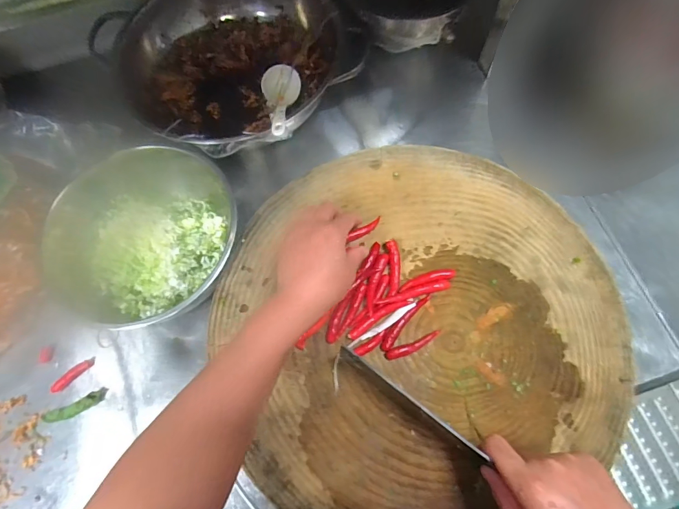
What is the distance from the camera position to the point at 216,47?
67.6cm

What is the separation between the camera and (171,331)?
0.533m

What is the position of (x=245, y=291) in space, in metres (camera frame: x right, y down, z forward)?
(-0.111, 0.044, 0.456)

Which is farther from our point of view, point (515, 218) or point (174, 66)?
point (174, 66)

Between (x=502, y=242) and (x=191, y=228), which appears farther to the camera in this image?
(x=191, y=228)

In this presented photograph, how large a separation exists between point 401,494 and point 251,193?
50.5 centimetres

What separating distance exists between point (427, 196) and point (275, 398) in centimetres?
30.4

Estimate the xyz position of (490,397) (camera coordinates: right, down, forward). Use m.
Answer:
(0.161, 0.153, 0.411)

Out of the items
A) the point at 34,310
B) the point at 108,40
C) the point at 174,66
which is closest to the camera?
the point at 34,310

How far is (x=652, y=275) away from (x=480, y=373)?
0.979 ft

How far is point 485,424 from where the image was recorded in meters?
0.404

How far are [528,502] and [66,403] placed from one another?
1.812 ft

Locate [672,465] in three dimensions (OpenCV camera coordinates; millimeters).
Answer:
(978, 620, 1131)

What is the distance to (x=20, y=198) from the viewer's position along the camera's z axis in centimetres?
53.2

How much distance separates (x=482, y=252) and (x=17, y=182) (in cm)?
63.2

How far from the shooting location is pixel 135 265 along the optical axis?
49.7cm

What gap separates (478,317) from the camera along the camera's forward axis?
439mm

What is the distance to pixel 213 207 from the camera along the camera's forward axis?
1.878ft

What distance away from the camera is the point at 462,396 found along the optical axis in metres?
0.414

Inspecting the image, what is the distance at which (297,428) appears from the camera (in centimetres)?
41.0

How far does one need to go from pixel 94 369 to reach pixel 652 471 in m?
1.469

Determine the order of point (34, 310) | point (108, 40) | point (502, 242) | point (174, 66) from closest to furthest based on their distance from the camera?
point (502, 242) → point (34, 310) → point (108, 40) → point (174, 66)

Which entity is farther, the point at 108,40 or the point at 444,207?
the point at 108,40
